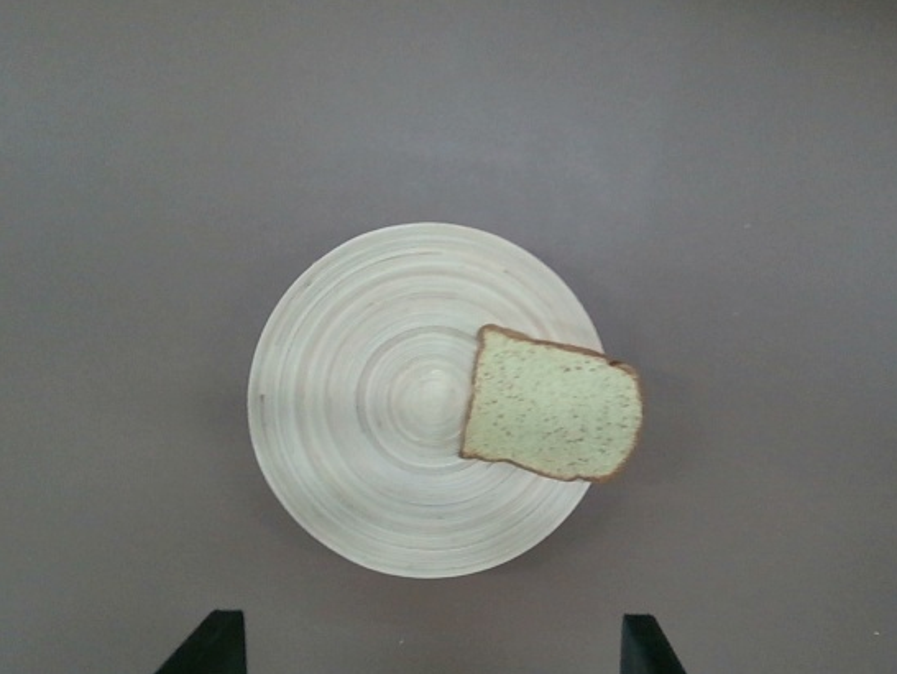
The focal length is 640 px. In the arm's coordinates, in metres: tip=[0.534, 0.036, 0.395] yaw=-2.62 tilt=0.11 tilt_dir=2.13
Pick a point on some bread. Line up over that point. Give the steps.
Bread: pixel (554, 406)
Going straight down, the gripper lands at: (463, 368)
Offset right in the image ≈ 0.074 m
Offset up in the image ≈ -0.028 m
Image right, in the arm's axes = (cos(yaw), sin(yaw)) = (cos(-2.62), sin(-2.62)) = (-0.867, -0.498)
Image up, in the arm's axes = (-sin(yaw), cos(yaw)) = (0.498, -0.867)
Move = offset right × image right + offset up × image up = 0.074 × (-0.867, -0.498) + (-0.028) × (0.498, -0.867) = (-0.078, -0.013) m
New position = tip + move = (0.534, 0.036) + (-0.078, -0.013) = (0.456, 0.023) m
Distance to move = √((-0.078)² + (-0.013)²) = 0.079 m
Lined up already (within 0.02 m)? 0.079 ≥ 0.02, so no
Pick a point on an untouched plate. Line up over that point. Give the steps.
Untouched plate: pixel (360, 382)
Going straight down, the gripper lands at: (463, 368)
Offset right in the image ≈ -0.088 m
Offset up in the image ≈ -0.011 m
Image right, in the arm's axes = (cos(yaw), sin(yaw)) = (cos(-2.62), sin(-2.62)) = (-0.867, -0.498)
Image up, in the arm's axes = (-sin(yaw), cos(yaw)) = (0.498, -0.867)
Move = offset right × image right + offset up × image up = -0.088 × (-0.867, -0.498) + (-0.011) × (0.498, -0.867) = (0.071, 0.053) m
New position = tip + move = (0.534, 0.036) + (0.071, 0.053) = (0.605, 0.089) m
Distance to move = √(0.071² + 0.053²) = 0.089 m
Lined up already (within 0.02 m)? 0.089 ≥ 0.02, so no
